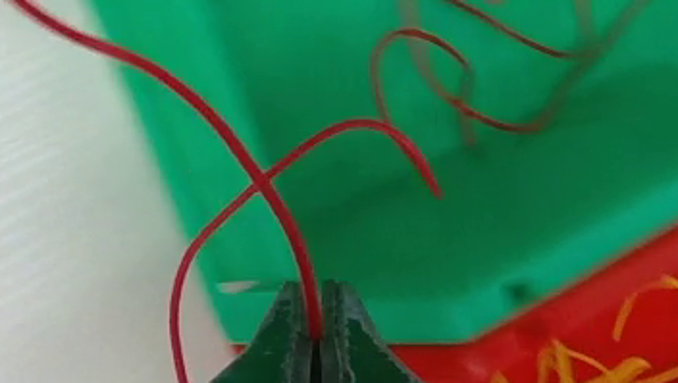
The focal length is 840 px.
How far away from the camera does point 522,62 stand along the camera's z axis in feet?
0.85

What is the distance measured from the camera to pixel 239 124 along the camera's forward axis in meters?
0.18

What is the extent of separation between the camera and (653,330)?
29.4 cm

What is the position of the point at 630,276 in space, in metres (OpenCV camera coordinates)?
(0.067, 0.019, 0.192)

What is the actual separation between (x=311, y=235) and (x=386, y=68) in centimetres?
5.4

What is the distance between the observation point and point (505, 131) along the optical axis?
0.834ft

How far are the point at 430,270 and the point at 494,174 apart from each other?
0.05m

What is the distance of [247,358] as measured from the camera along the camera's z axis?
105mm

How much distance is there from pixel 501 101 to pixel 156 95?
0.12 metres

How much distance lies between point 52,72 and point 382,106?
3.59 inches

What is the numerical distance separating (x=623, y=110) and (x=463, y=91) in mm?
46

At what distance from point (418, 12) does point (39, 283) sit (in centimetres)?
12.9

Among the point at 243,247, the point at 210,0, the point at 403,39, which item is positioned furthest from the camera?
the point at 403,39

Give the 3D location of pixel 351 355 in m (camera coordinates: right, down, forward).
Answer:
(0.002, 0.021, 0.105)

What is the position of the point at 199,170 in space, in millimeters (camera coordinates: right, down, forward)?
(-32, -5, 190)

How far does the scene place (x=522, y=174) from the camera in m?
0.22

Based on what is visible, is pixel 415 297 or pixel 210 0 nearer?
pixel 415 297

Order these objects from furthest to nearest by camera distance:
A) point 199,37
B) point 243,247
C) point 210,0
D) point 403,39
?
point 403,39 > point 210,0 > point 243,247 > point 199,37

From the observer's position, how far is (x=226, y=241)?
197 millimetres

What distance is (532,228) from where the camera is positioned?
0.19 meters

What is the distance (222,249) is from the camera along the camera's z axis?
0.20 meters

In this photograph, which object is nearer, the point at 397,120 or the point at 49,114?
the point at 49,114

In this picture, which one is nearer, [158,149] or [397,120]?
[158,149]
